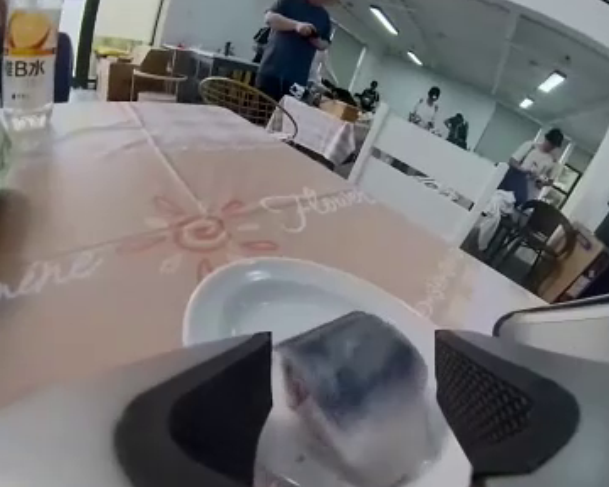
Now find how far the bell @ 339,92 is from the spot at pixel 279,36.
I can't tell, because I don't see any bell.
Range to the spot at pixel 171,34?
8.6 ft
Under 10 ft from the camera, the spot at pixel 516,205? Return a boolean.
true
